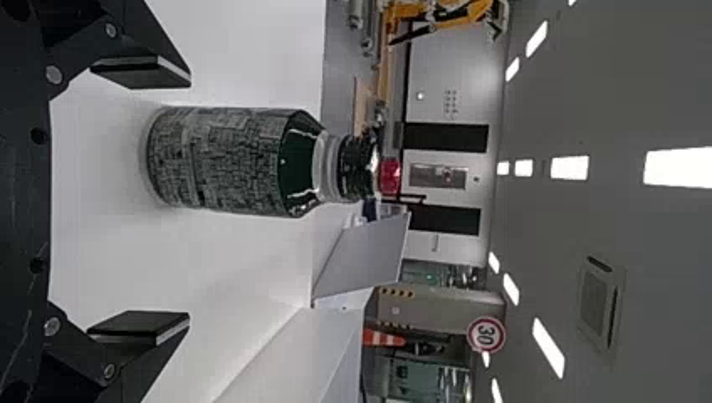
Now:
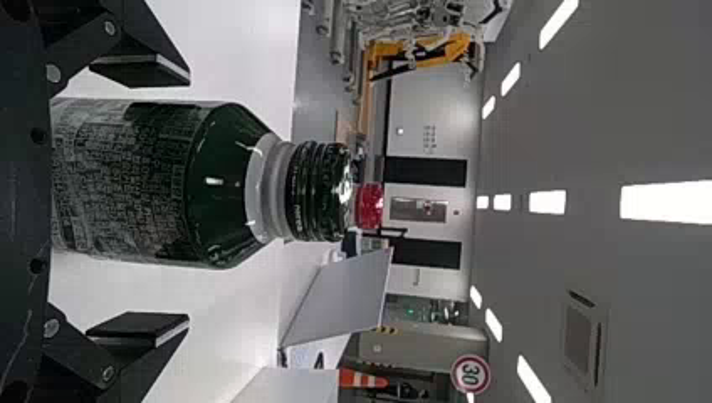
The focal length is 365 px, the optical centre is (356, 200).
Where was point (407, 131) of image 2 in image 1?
[427, 96]
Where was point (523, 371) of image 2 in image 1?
[538, 333]
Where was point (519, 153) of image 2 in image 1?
[543, 118]
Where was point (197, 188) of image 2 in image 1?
[282, 170]
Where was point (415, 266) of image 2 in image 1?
[434, 232]
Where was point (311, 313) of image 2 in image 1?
[335, 271]
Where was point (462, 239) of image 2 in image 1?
[482, 205]
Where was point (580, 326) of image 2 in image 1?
[596, 290]
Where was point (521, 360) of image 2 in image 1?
[536, 322]
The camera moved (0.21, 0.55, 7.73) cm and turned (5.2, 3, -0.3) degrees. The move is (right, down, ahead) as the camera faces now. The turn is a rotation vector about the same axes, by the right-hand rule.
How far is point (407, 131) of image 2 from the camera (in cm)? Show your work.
Match in image 1: (427, 96)
Lens distortion: small
Without the rotation = (427, 96) rotated by (-5.2, -3, 0.3) degrees = (406, 132)
Shift in x = 406 - 407 = -1 px, too small to triangulate
Depth by eye: about 1043.5 cm
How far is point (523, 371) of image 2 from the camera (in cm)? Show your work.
Match in image 1: (538, 333)
Lens distortion: small
Without the rotation = (538, 333) rotated by (-5.2, -3, 0.3) degrees = (520, 369)
Shift in x = 520 - 523 = -3 px, too small to triangulate
Depth by eye: about 519.0 cm
